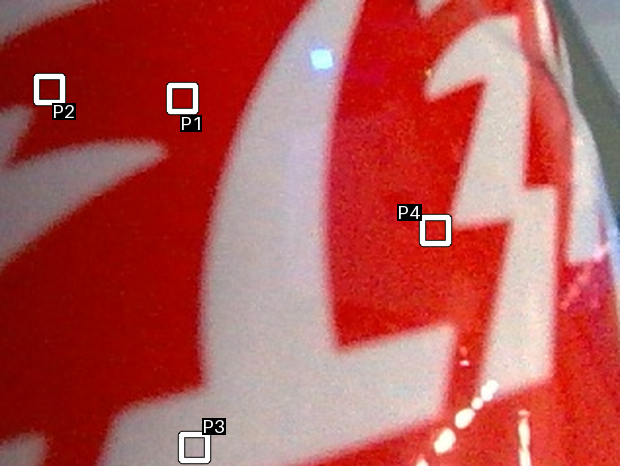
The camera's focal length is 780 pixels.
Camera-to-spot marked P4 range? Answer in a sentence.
The camera is separated from the spot marked P4 by 0.051 metres.
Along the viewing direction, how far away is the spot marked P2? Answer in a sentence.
In camera coordinates, the spot marked P2 has a depth of 0.051 metres.
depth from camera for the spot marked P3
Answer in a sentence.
The spot marked P3 sits 0.046 metres from the camera.
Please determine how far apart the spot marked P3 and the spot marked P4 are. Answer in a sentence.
As the crow flies, the spot marked P3 to the spot marked P4 is 0.020 metres.
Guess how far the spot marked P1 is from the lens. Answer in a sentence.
The camera sees the spot marked P1 at a depth of 0.050 metres.
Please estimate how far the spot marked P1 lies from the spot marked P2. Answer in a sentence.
The 3D distance between the spot marked P1 and the spot marked P2 comes to 0.009 metres.
